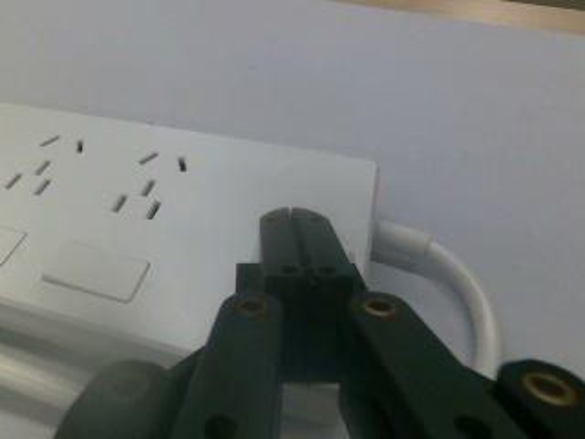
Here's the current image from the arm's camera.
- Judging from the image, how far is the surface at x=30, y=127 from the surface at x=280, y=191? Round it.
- about 11 centimeters
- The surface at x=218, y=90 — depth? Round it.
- about 22 centimeters
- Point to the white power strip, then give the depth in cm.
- x=79, y=200, 13 centimeters
